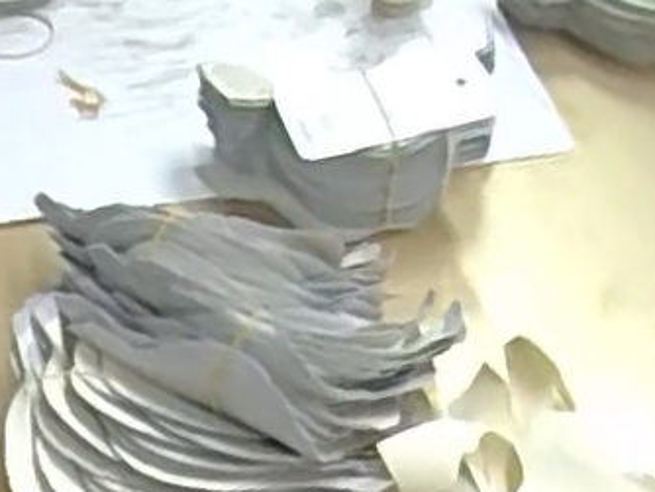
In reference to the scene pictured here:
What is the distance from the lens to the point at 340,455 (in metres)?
0.53

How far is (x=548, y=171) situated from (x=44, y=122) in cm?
27.0

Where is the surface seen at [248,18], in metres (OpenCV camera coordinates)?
(-0.046, -0.132, 0.784)

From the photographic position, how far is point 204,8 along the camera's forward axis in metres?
0.79

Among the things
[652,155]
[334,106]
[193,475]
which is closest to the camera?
[193,475]

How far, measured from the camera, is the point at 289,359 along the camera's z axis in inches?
19.64

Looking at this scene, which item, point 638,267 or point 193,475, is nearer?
point 193,475

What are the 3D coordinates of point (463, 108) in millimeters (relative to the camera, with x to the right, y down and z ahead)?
(65, -65, 635)

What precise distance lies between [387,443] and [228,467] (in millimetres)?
66

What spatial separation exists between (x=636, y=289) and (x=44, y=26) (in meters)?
0.37

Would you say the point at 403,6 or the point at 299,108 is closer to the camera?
the point at 299,108

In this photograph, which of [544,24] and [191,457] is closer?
[191,457]

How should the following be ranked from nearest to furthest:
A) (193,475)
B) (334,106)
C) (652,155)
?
(193,475) → (334,106) → (652,155)

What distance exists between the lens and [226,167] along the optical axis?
684 millimetres

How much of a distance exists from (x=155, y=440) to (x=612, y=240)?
0.27 metres

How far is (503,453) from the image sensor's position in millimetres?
534

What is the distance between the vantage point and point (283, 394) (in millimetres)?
509

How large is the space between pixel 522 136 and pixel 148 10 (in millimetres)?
240

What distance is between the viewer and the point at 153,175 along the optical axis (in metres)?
0.69

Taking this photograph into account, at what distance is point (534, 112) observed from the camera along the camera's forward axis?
2.347ft

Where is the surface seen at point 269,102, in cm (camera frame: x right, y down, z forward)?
(-2.7, -6.7, 63.3)

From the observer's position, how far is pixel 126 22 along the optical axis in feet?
2.58

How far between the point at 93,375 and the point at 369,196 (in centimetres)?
17.4
